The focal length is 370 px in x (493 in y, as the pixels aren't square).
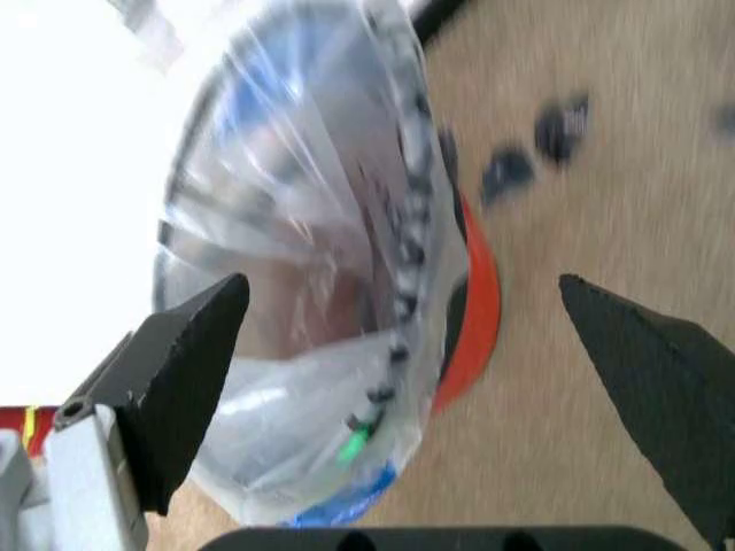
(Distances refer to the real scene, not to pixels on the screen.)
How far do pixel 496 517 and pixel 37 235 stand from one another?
60.8 cm

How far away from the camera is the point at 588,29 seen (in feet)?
1.29

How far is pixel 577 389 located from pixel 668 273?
11.0 cm

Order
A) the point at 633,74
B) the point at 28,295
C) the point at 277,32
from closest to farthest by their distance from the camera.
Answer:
1. the point at 277,32
2. the point at 633,74
3. the point at 28,295

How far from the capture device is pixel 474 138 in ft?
1.46

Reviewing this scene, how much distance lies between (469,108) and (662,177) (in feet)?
0.67

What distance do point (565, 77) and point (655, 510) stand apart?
1.060ft

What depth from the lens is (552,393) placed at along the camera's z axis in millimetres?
362

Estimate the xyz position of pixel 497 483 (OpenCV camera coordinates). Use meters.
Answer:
(0.135, 0.155, 0.374)

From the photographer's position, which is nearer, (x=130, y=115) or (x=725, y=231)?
(x=725, y=231)

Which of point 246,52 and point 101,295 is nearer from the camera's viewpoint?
point 246,52

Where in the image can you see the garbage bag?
[310,288]

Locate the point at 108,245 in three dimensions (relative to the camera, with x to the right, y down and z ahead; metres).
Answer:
(-0.369, -0.036, 0.533)

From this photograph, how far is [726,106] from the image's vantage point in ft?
1.07

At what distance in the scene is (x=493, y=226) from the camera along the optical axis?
41.8cm

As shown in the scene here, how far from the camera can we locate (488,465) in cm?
38.1

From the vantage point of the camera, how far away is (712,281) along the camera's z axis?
312mm

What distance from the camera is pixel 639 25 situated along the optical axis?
369 millimetres
